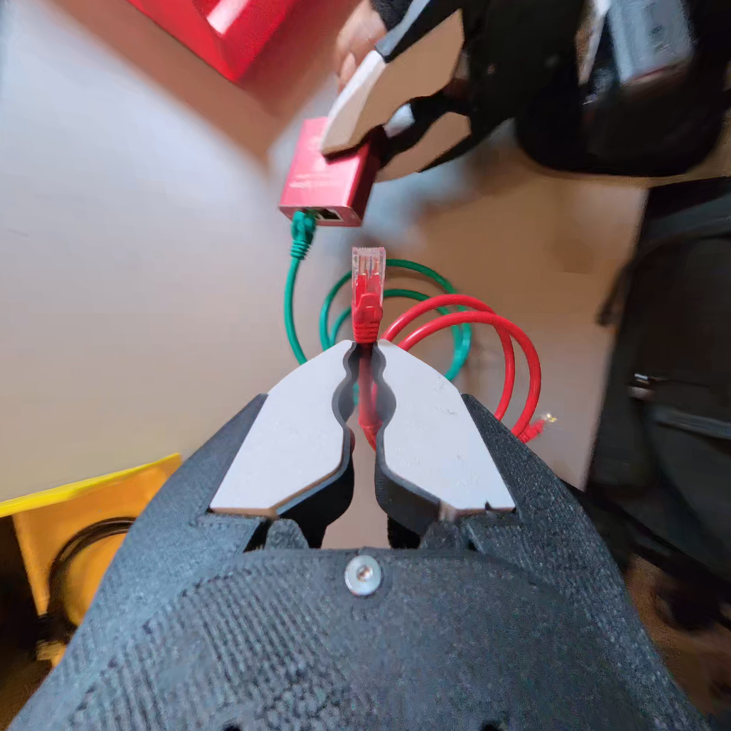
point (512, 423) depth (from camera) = 10.9 in
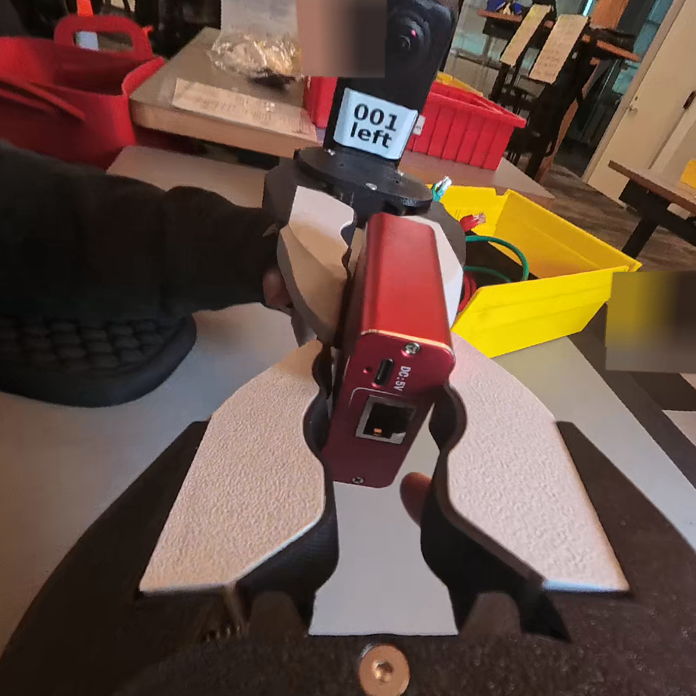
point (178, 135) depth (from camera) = 29.4 in
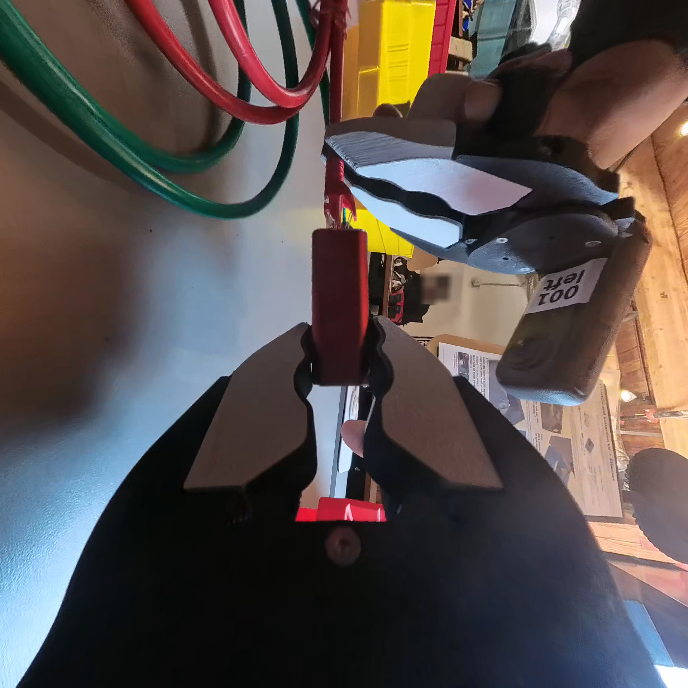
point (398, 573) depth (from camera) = 1.8 in
